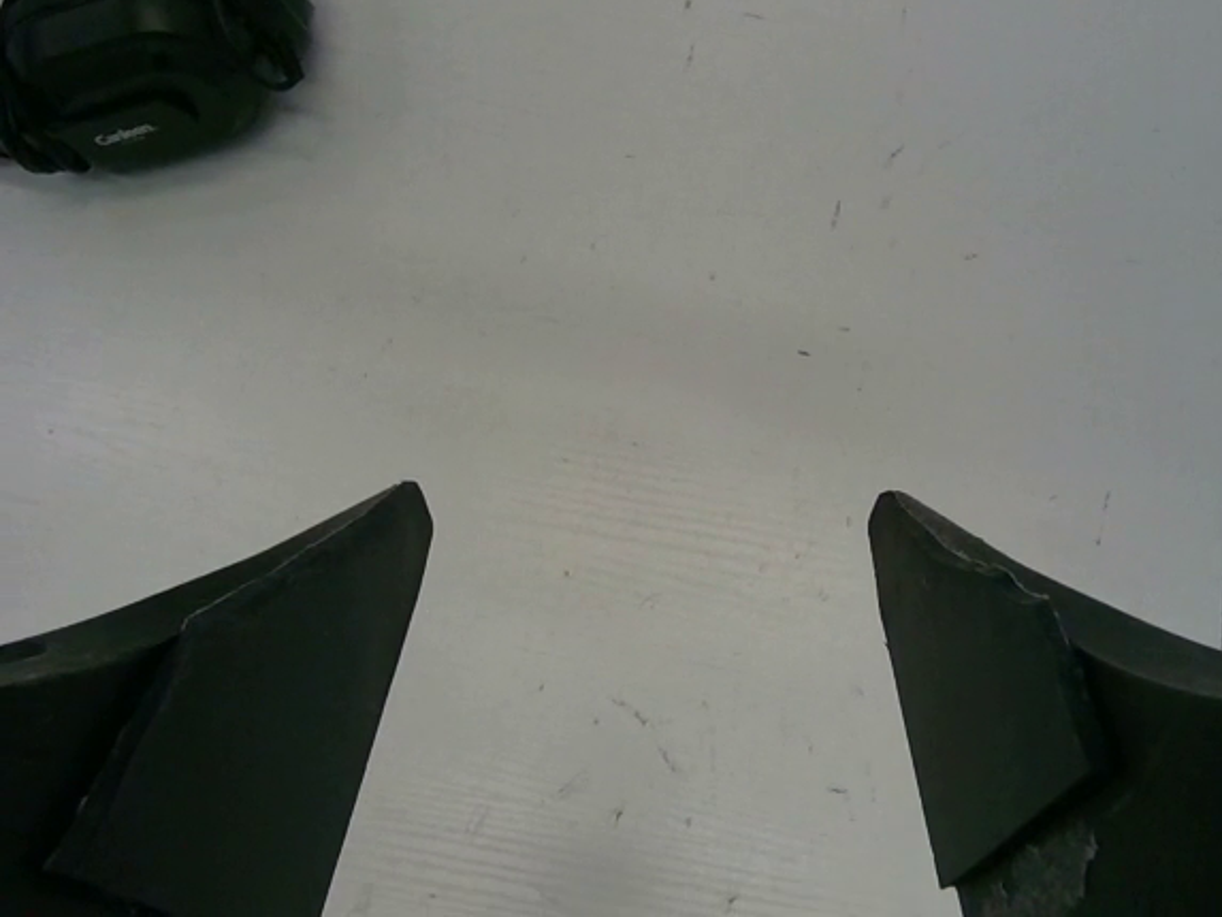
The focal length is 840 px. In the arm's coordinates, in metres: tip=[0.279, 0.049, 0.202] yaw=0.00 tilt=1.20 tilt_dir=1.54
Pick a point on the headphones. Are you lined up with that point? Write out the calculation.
Headphones: at (135, 50)
Going straight down, the gripper lands at: (638, 603)
Offset right in the picture ≈ -0.188 m
Offset up in the picture ≈ 0.189 m
Picture right, in the arm's axes = (cos(yaw), sin(yaw)) = (cos(0.00), sin(0.00)) = (1.000, 0.000)
Picture up, in the arm's axes = (-sin(yaw), cos(yaw)) = (0.000, 1.000)
Move = offset right × picture right + offset up × picture up = -0.188 × (1.000, 0.000) + 0.189 × (0.000, 1.000) = (-0.188, 0.189) m
New position = tip + move = (0.279, 0.049) + (-0.188, 0.189) = (0.091, 0.238) m
Length of the move = √((-0.188)² + 0.189²) = 0.267 m
Lined up (within 0.02 m)? 0.267 ≥ 0.02, so no
